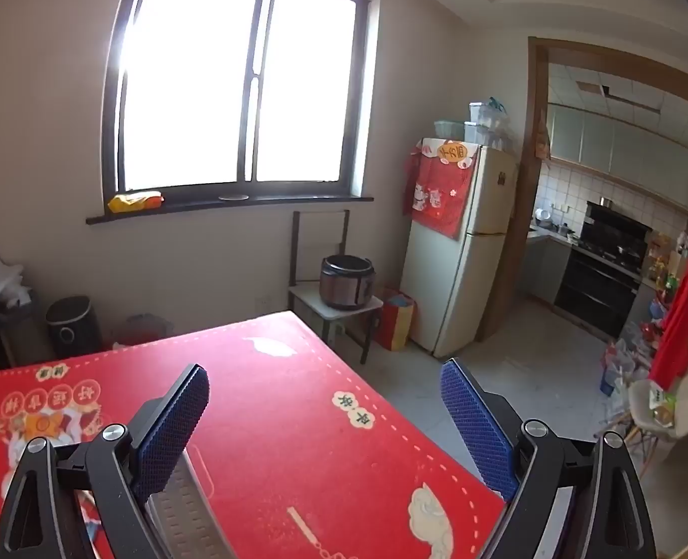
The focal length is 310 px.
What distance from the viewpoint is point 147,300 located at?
4.075ft

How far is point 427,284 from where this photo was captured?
6.314 ft

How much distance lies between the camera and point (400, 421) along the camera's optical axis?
558 mm

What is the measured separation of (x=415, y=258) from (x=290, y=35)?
155.7cm

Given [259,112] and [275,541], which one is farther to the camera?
[259,112]

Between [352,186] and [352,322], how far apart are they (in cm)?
86.1

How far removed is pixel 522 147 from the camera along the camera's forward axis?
1653mm

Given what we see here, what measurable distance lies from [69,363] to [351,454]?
68.5 cm

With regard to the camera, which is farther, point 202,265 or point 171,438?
point 202,265

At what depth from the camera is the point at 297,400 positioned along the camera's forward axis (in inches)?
22.98

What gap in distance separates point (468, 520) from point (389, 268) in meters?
1.896

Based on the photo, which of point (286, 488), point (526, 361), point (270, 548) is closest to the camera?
point (270, 548)

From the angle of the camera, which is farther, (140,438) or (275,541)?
(275,541)

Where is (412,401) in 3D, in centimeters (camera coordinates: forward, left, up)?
(155.9, -37.9, -65.3)

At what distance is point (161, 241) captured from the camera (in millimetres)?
1201

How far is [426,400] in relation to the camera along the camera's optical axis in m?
1.574

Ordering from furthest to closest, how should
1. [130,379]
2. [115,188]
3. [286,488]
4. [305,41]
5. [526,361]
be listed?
1. [526,361]
2. [305,41]
3. [115,188]
4. [130,379]
5. [286,488]

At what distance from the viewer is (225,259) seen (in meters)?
1.434

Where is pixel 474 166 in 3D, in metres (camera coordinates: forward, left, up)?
(1.505, -0.717, 0.610)

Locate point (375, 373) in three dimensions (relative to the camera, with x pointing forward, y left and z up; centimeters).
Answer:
(176.0, -19.0, -54.7)

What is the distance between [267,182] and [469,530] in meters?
1.640

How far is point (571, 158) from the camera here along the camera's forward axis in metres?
2.657

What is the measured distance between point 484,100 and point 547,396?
2053 mm
